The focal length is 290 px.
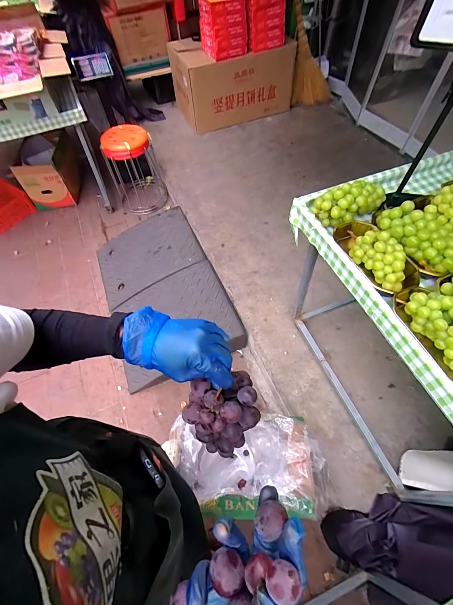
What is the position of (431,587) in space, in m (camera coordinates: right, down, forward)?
(0.501, 0.694, 0.711)

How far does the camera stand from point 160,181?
6.657 feet

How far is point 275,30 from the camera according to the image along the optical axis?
6.322 feet

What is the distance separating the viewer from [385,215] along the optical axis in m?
0.701

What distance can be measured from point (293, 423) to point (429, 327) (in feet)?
1.742

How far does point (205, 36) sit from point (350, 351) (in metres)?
2.055

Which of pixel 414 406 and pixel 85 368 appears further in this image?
pixel 85 368

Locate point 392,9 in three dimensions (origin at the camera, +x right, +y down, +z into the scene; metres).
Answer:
(1.006, -1.769, 1.765)

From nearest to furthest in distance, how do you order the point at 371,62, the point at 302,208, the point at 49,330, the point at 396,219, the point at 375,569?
the point at 49,330 < the point at 396,219 < the point at 302,208 < the point at 375,569 < the point at 371,62

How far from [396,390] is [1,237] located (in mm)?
2420

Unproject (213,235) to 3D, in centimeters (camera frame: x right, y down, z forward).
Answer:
(-7.2, -37.7, 164.0)

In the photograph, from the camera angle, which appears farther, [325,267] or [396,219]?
[325,267]

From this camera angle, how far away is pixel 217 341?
339 millimetres

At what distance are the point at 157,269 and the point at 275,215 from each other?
733 mm

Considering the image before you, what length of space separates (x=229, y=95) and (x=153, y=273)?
4.769ft

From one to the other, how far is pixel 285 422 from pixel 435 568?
0.459 metres

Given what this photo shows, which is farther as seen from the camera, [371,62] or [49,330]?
[371,62]

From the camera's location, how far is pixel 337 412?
1.141 meters

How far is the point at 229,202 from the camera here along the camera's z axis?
1.762m

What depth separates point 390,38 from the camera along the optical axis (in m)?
1.877

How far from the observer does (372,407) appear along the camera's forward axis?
1127mm

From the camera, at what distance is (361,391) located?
1160 millimetres

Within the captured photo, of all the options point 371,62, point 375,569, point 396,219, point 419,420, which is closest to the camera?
point 396,219
